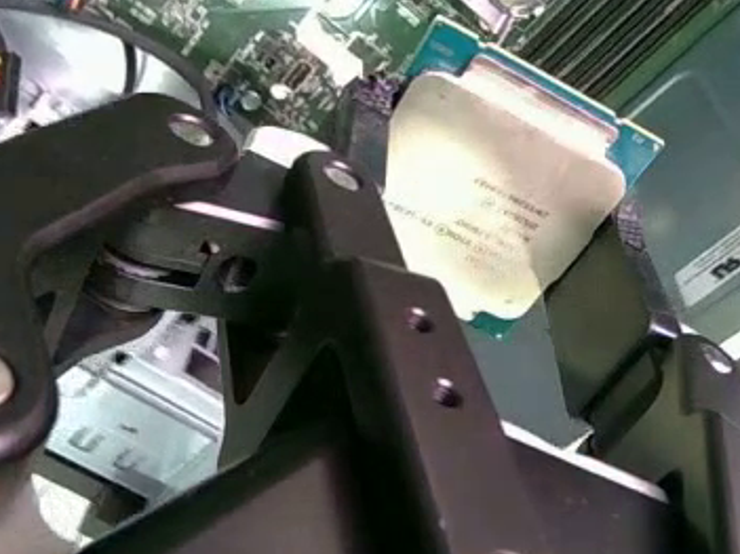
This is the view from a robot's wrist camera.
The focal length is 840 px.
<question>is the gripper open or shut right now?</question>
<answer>It looks partly open, with its jaws apart on either side of the chip.</answer>
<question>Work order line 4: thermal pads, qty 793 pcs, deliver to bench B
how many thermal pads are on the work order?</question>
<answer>The work order lists 793 pcs of thermal pads.</answer>
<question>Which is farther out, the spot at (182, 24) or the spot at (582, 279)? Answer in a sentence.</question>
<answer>I'd go with the spot at (182, 24).</answer>
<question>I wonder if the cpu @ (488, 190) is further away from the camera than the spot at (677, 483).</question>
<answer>Yes.</answer>
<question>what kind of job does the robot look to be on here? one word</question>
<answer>Assembly</answer>
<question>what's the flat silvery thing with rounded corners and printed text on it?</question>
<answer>It's a computer processor with a metal lid.</answer>
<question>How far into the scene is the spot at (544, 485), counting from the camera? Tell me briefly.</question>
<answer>About 8.6 cm from the camera.</answer>
